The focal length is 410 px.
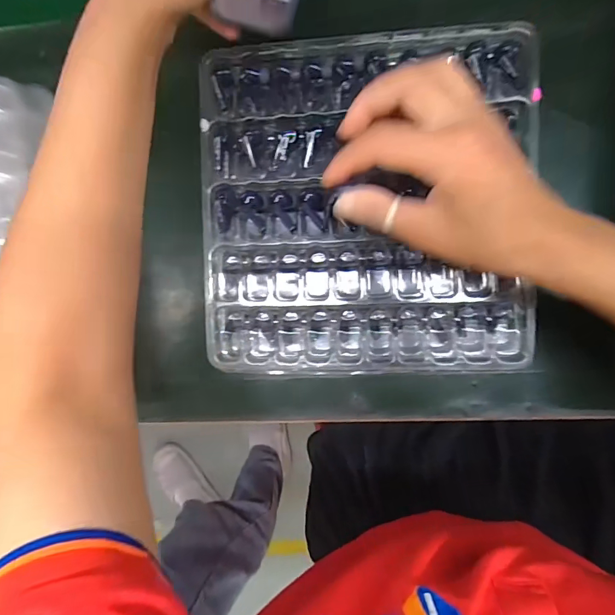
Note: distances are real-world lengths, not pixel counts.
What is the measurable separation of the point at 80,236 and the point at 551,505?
457 mm

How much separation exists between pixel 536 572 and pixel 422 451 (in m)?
0.187

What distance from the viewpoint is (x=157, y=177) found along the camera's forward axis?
41.2cm

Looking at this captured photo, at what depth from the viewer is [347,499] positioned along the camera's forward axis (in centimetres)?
43.5

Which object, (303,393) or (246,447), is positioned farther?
(246,447)

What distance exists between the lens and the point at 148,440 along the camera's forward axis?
1.147m

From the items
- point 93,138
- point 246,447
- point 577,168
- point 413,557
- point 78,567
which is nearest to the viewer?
point 78,567

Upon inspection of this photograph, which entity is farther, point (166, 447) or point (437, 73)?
point (166, 447)

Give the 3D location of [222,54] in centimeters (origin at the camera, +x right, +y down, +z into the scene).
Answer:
(-6.4, -19.3, 31.2)

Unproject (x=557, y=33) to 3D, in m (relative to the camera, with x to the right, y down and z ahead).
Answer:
(0.222, -0.243, 0.363)

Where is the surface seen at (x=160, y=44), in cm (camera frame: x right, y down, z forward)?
(-8.3, -14.8, 23.0)

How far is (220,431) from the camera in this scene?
3.792 ft

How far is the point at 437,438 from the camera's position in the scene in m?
0.428

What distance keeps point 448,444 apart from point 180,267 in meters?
0.333

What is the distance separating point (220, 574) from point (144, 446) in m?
0.622

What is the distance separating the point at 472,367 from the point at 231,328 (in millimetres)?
198

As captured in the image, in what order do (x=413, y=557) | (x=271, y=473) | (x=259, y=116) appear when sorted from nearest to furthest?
(x=413, y=557) < (x=259, y=116) < (x=271, y=473)

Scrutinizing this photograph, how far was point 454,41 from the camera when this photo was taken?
300 millimetres

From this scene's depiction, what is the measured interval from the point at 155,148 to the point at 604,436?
53.1 centimetres

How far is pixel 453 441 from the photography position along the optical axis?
42.9cm

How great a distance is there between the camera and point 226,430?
1.154m

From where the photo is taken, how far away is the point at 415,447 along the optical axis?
427 millimetres

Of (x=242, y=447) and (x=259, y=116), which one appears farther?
(x=242, y=447)
